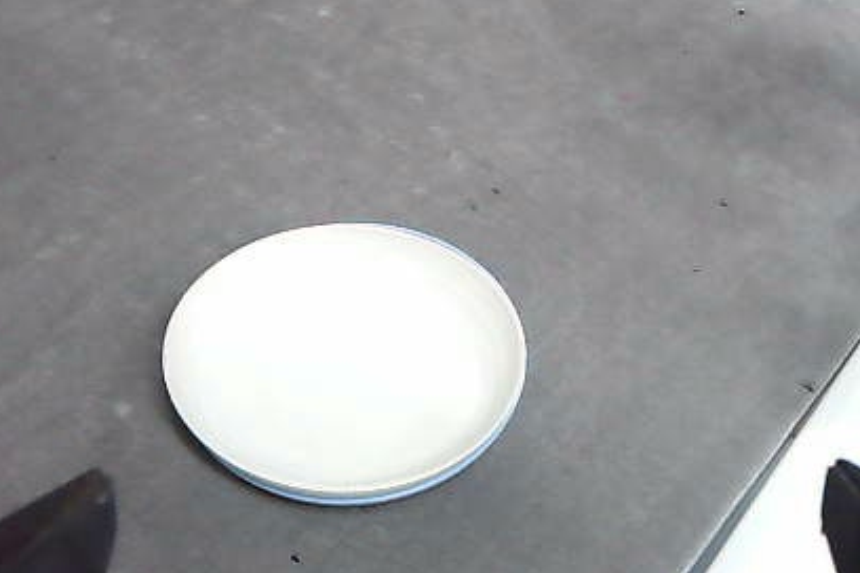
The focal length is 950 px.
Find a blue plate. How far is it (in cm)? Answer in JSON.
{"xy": [336, 494], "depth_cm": 50.0}
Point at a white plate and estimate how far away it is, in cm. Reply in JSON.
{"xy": [346, 357], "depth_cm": 57.3}
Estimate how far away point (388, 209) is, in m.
0.663
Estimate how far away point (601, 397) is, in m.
0.569
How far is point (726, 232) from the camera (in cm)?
67.4
